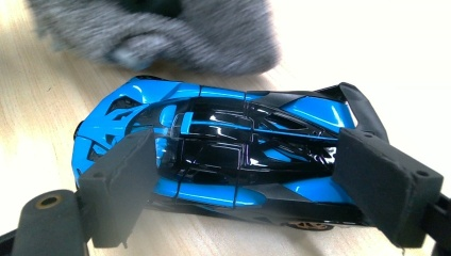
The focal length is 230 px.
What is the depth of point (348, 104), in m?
0.113
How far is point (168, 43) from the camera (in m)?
0.127
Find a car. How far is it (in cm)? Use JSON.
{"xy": [246, 142], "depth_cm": 10.0}
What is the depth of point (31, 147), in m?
0.133
